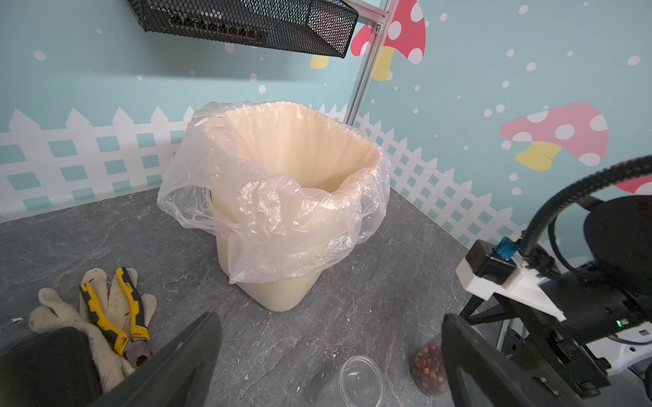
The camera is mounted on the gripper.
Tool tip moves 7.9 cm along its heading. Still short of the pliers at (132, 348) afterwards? yes
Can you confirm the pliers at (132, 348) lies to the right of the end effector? no
